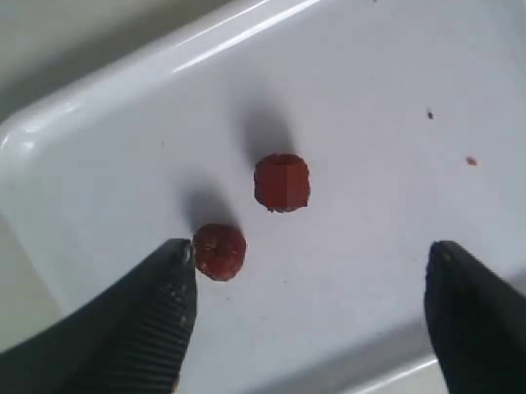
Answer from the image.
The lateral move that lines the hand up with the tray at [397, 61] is 4.2 centimetres right.
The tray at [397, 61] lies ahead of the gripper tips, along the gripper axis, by 11.9 centimetres.
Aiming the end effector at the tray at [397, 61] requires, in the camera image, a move up.
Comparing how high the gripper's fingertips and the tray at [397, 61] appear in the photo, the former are lower.
